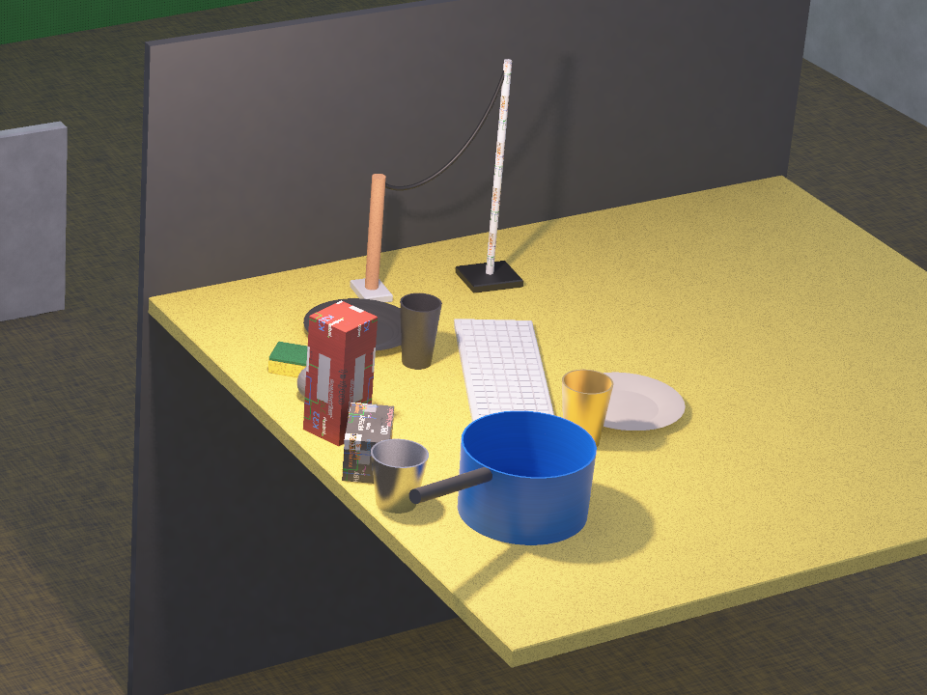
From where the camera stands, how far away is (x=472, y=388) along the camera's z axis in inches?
189.71

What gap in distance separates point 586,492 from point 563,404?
0.842ft

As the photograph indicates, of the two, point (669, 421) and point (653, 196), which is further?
point (653, 196)

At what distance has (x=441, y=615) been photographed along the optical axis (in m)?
5.718

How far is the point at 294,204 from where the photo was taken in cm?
511.5

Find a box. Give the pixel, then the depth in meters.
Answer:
(363, 437), 4.535 meters

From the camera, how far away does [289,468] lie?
536.5 centimetres

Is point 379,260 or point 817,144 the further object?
point 817,144

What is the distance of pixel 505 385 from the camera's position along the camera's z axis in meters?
4.829

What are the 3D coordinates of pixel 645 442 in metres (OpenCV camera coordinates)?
(0.283, 0.148, 4.734)

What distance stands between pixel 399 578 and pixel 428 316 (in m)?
0.918

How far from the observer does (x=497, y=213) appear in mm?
5130

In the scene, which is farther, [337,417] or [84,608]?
[84,608]

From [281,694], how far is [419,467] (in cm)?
114.5

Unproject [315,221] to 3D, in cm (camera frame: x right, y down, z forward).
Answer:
(-25.1, -21.3, 515.4)

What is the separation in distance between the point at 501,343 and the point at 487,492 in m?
0.583

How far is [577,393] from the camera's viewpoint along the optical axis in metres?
4.640

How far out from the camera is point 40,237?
6608 millimetres
